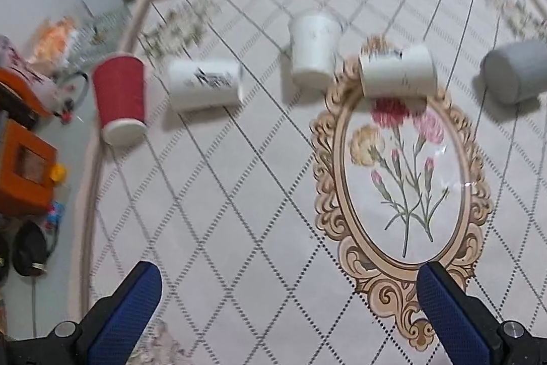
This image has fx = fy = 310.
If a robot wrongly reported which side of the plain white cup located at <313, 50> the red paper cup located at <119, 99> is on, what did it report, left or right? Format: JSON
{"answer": "right"}
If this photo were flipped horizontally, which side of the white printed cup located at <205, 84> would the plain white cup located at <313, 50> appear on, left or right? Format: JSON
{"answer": "left"}
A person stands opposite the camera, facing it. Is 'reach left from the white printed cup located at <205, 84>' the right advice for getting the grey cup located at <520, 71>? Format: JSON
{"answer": "yes"}
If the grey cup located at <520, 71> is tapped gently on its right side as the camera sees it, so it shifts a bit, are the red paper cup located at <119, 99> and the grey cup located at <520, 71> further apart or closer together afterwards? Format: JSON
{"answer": "closer together"}
